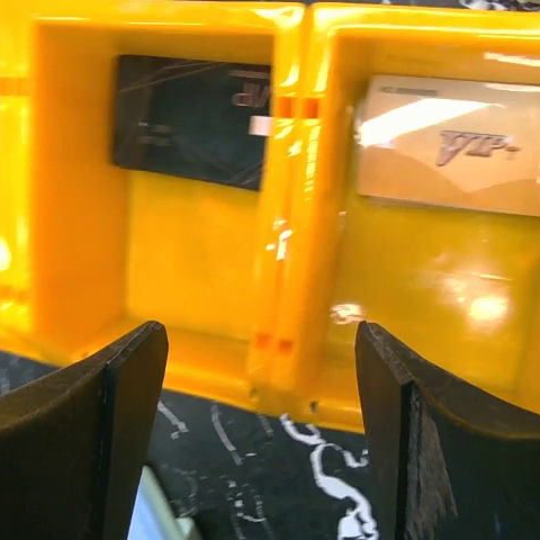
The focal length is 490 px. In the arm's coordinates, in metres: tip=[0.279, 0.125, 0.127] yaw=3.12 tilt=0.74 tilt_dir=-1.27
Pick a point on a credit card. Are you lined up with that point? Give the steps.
Credit card: pixel (191, 104)
Going straight down, the gripper lands at: (289, 303)
Gap right in the picture ≈ -0.059 m
Gap up in the picture ≈ 0.082 m
Picture right, in the arm's axes = (cos(yaw), sin(yaw)) = (cos(3.12), sin(3.12)) = (-1.000, 0.022)
Picture up, in the arm's axes = (-sin(yaw), cos(yaw)) = (-0.022, -1.000)
Move = gap right × picture right + gap up × picture up = -0.059 × (-1.000, 0.022) + 0.082 × (-0.022, -1.000) = (0.057, -0.083) m
Goal = tip + move = (0.279, 0.125) + (0.057, -0.083) = (0.336, 0.042) m
Distance to move = √(0.057² + (-0.083)²) = 0.101 m
Lined up (within 0.02 m)? 0.101 ≥ 0.02, so no
